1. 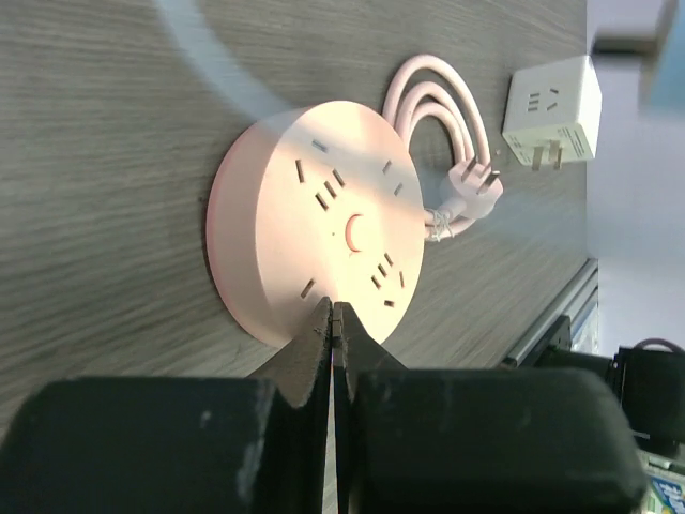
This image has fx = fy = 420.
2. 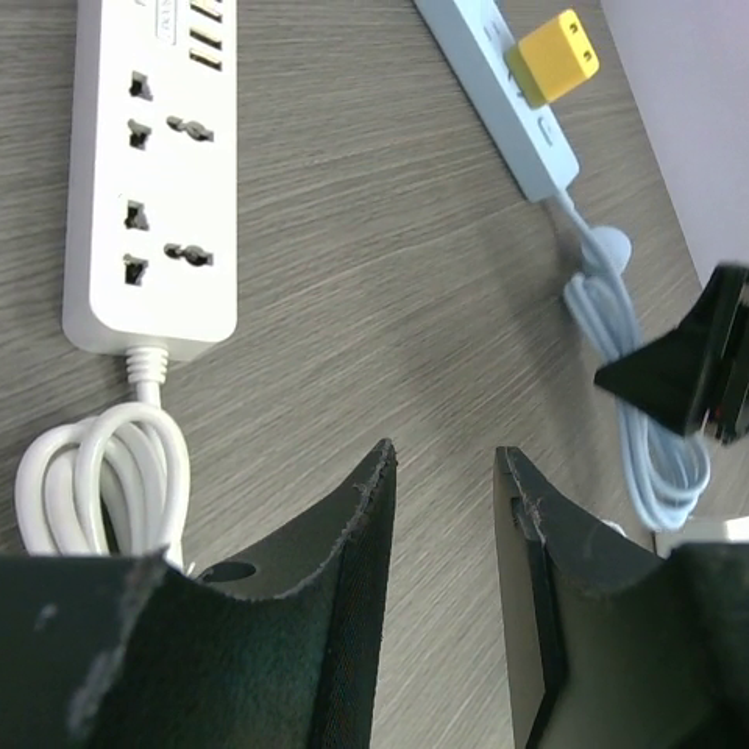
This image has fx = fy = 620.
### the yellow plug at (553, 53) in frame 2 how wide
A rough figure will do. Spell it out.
fifty-one millimetres

